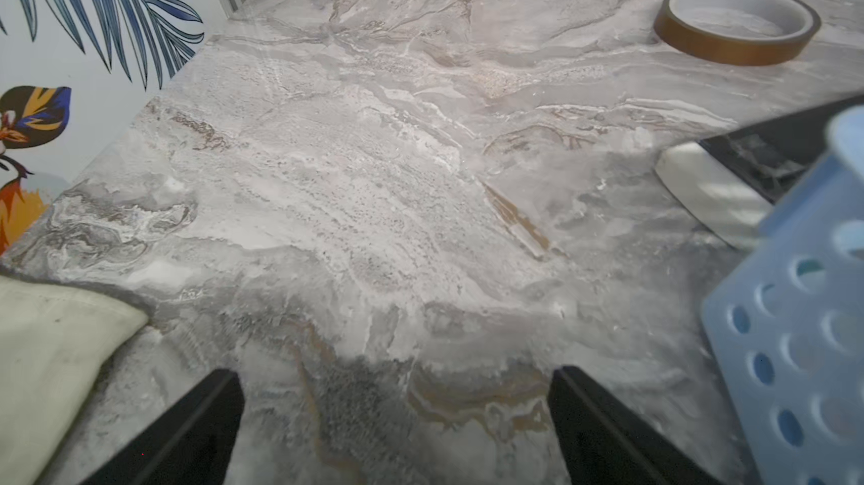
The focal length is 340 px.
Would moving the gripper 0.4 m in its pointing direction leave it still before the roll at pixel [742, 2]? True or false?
false
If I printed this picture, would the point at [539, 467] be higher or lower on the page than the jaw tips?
lower
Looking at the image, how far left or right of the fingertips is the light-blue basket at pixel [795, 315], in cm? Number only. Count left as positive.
-11.0
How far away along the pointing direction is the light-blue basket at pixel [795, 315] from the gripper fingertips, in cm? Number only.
0.8
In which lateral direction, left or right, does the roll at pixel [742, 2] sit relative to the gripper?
right
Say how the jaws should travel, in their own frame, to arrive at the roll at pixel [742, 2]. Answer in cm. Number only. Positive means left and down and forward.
[-28.0, -9.9, 24.9]
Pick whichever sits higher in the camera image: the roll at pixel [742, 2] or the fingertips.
the roll at pixel [742, 2]
